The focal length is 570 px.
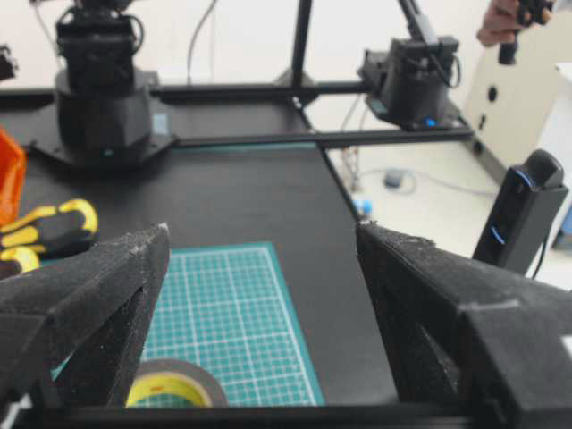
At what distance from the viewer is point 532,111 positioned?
196.0 cm

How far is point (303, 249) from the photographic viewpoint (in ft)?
2.24

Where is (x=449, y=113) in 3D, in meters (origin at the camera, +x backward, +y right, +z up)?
(-0.929, 0.284, 0.159)

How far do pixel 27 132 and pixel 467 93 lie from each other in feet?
6.30

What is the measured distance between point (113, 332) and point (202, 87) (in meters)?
0.85

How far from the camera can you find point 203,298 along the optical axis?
608mm

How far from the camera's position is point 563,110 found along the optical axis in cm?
174.5

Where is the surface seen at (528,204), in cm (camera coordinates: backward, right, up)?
(-40.6, 18.2, 0.5)

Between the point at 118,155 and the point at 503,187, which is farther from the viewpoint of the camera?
the point at 118,155

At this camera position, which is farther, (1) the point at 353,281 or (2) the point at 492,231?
(1) the point at 353,281

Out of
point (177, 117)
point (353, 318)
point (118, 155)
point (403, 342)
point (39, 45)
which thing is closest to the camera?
point (403, 342)

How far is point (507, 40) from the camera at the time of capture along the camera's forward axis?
0.73 meters

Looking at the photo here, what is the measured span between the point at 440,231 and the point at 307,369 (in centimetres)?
140.9

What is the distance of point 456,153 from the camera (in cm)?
224.6

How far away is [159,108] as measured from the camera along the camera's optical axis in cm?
85.1

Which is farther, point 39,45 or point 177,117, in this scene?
point 39,45

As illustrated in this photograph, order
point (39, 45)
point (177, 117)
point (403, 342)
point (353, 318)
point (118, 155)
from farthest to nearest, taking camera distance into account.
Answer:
point (39, 45), point (177, 117), point (118, 155), point (353, 318), point (403, 342)

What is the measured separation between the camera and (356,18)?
2022mm

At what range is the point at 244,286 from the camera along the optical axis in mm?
626

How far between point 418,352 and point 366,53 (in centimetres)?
92.7

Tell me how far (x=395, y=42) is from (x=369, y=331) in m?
0.50

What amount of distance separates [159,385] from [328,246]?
0.27 m

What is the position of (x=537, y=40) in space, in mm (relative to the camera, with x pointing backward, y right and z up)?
(-1919, 891, 579)
